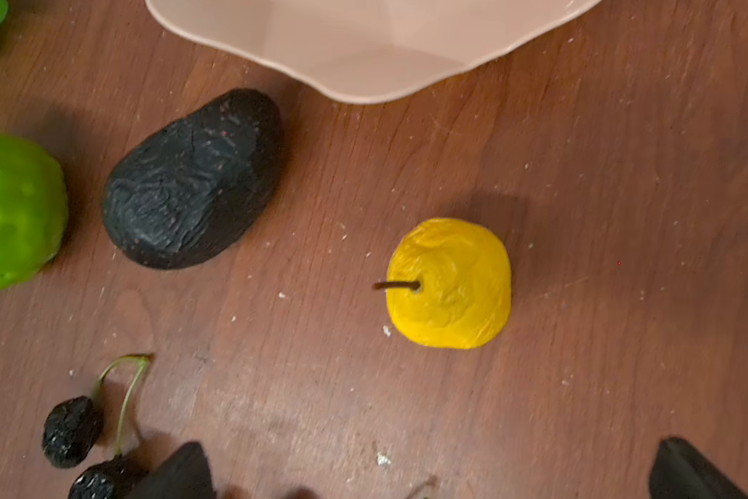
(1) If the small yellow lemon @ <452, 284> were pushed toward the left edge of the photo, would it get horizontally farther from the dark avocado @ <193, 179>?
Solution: no
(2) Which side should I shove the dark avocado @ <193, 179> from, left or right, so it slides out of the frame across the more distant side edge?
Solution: left
